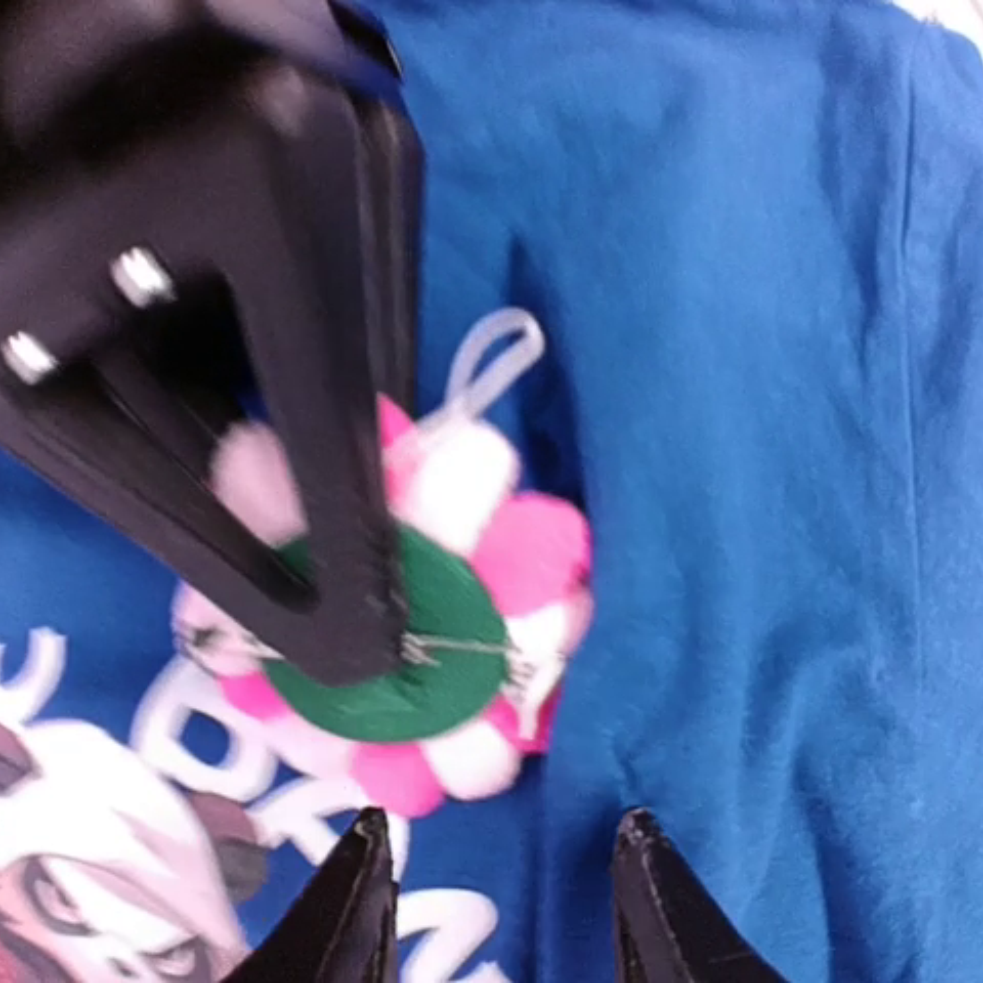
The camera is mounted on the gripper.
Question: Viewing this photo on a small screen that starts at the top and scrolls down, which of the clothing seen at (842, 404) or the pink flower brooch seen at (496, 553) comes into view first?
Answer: the clothing

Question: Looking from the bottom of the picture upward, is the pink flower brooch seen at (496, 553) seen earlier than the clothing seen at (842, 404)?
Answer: yes

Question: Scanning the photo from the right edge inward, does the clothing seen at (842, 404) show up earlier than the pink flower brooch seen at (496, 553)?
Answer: yes

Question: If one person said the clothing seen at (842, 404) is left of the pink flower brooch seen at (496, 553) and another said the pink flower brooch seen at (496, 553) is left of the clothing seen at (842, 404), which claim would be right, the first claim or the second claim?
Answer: the second claim

